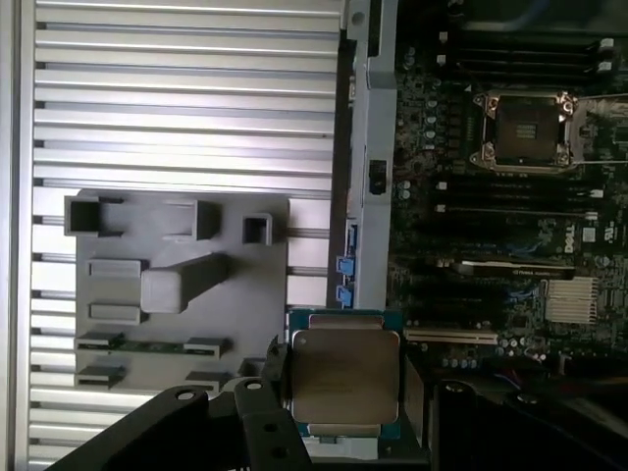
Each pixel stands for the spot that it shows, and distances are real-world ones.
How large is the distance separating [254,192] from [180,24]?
7.37 inches

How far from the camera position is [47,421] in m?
0.415

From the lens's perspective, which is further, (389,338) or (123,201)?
(123,201)

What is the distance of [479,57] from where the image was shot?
36.1 centimetres

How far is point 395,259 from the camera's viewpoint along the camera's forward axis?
374 millimetres

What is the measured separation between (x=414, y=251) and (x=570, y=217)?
0.151 metres

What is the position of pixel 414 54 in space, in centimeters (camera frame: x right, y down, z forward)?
(9.4, -17.6, 36.4)

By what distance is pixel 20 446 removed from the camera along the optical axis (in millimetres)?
415

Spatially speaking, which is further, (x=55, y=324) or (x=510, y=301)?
(x=55, y=324)

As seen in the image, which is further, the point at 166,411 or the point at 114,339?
the point at 114,339

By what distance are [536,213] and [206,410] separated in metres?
0.365

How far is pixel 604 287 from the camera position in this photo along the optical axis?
0.372 metres

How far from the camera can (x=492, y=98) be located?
1.182ft

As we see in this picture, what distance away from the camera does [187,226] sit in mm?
393

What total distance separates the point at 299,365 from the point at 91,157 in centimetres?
36.0

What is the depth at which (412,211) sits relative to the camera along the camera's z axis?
371mm

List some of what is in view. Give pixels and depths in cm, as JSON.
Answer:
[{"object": "grey plastic tray", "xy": [178, 295], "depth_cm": 25.7}, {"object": "cpu", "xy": [345, 381], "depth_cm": 15.5}]

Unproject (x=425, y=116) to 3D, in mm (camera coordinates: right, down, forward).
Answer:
(105, -117, 366)
